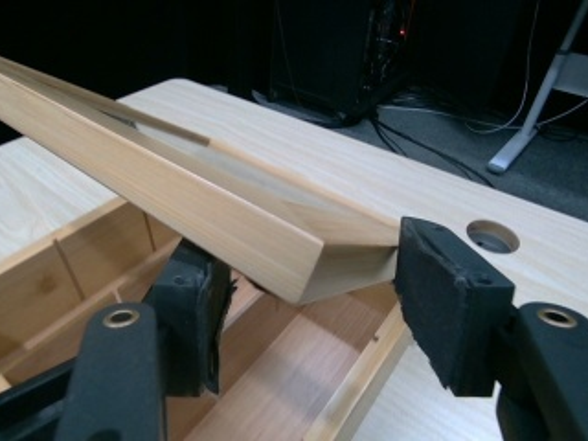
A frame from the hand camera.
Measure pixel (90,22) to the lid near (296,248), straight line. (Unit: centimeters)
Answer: approx 144 centimeters
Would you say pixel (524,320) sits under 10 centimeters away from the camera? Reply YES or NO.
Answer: YES
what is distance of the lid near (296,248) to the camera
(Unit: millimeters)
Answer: 69 millimeters or so.
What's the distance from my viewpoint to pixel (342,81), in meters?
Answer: Roughly 1.75 meters from the viewpoint.
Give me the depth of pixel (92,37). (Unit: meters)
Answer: Close to 1.23 meters.
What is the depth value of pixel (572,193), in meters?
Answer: Depth: 1.50 meters.
